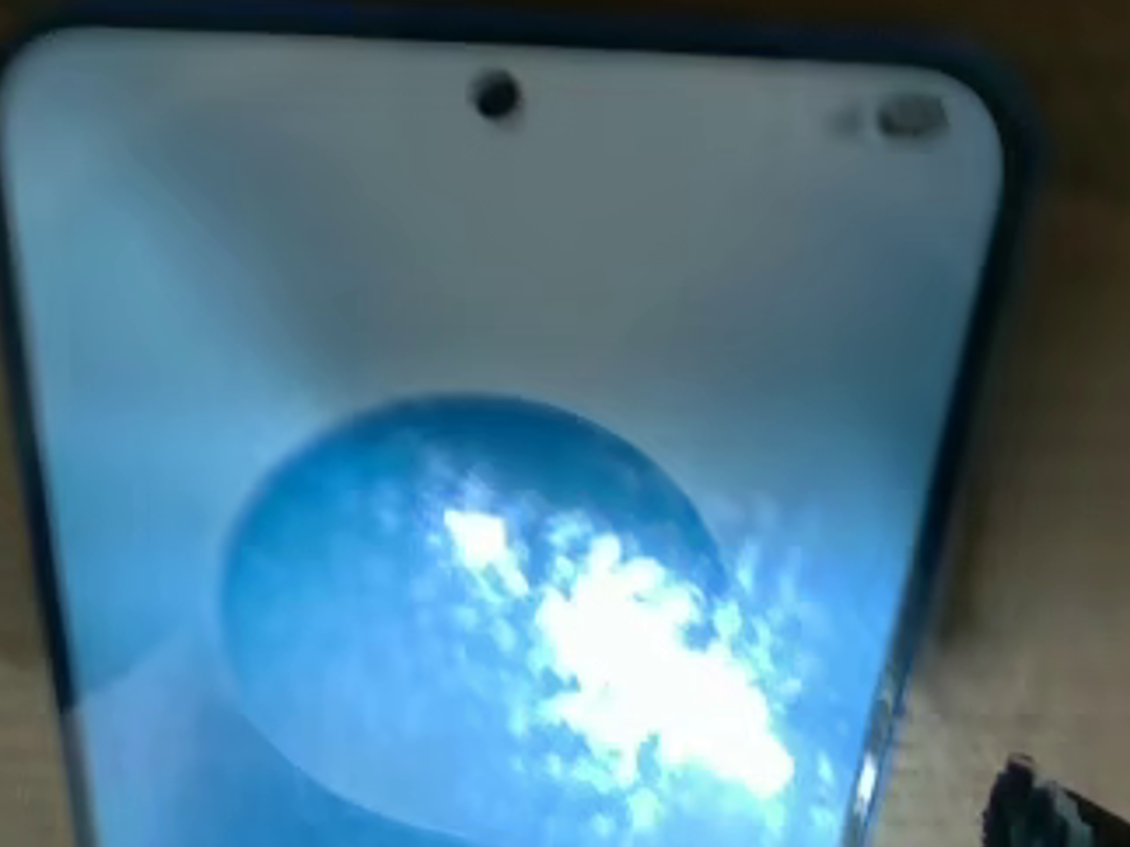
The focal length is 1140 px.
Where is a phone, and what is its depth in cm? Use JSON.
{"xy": [502, 302], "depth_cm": 8.6}
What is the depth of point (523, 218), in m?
0.08
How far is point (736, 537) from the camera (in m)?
0.09
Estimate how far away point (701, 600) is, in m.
0.10
